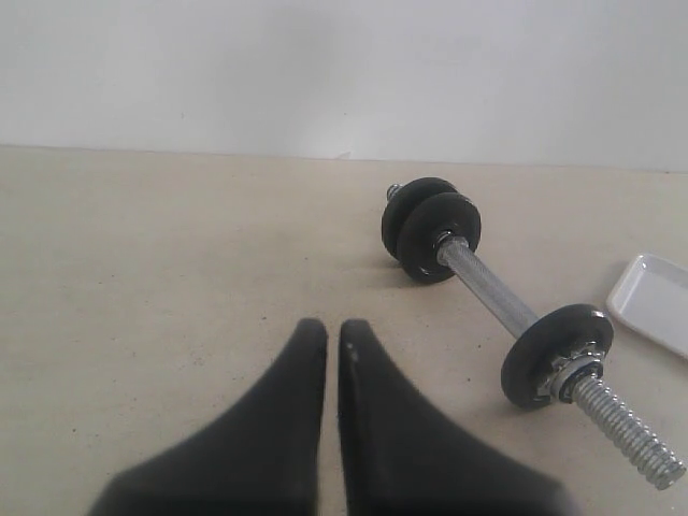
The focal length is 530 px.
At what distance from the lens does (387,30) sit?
0.656 m

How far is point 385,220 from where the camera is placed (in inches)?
19.98

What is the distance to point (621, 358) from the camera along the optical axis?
0.482 meters

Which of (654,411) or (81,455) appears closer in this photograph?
(81,455)

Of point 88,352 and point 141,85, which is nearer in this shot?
point 88,352

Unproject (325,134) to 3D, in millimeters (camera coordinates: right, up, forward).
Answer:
(-22, 134, 716)

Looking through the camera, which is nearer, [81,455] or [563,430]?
[81,455]

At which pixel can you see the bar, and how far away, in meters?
(489, 296), 0.426 meters

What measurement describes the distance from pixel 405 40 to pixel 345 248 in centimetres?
30.0

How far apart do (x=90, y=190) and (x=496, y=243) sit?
0.449m

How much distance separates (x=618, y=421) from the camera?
31.8 centimetres

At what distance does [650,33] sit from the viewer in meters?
0.815

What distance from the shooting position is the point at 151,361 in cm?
36.6

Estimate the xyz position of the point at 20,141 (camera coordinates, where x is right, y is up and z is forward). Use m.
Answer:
(-0.341, 0.099, 0.569)

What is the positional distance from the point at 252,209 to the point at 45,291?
226mm

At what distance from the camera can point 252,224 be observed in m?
0.550

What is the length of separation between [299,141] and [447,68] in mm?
225

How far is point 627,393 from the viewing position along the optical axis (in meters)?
0.441
